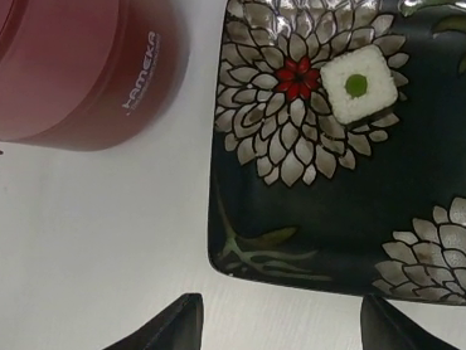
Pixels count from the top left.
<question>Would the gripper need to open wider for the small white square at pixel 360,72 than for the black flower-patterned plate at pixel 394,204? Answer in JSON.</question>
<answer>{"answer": "no"}</answer>
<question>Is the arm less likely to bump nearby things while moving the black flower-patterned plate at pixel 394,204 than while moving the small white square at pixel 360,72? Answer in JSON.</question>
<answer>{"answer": "no"}</answer>
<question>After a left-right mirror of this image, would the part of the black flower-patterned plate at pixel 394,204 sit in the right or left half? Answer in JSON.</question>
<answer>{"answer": "left"}</answer>
